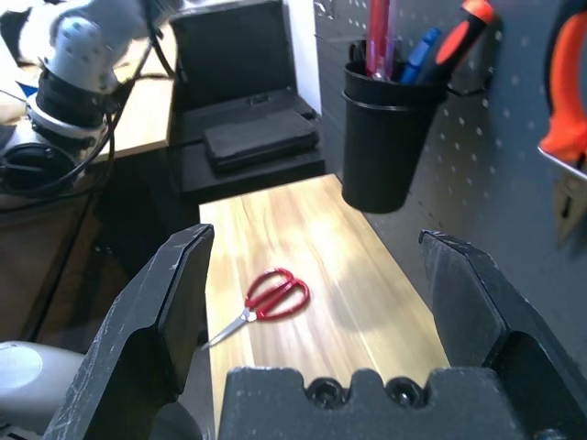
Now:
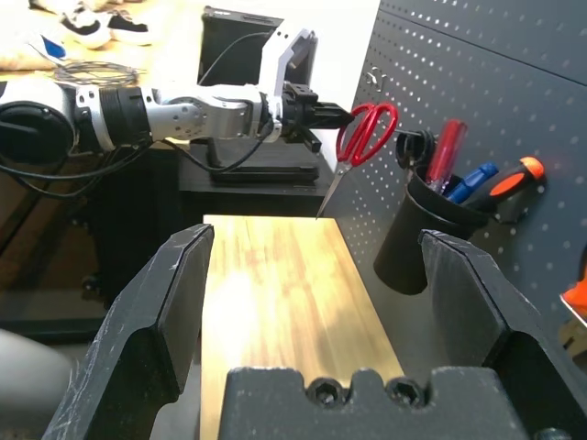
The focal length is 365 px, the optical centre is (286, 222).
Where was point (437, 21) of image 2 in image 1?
out of view
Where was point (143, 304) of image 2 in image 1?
on the gripper
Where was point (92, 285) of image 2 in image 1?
hidden
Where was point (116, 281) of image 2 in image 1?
hidden
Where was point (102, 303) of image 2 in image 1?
hidden
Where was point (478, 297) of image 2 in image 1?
on the gripper
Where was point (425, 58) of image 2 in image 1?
out of view
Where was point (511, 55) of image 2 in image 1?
out of view
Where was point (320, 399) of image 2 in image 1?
on the gripper
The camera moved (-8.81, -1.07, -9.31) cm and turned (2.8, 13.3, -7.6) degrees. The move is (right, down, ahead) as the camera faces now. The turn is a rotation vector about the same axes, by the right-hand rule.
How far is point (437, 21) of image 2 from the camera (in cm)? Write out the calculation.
In image 1: out of view, so can't triangulate
Depth by eye ≈ 46.4 cm
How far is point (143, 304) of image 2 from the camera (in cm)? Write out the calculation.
In image 1: it moves with the camera, so can't triangulate
Depth by eye ≈ 8.4 cm
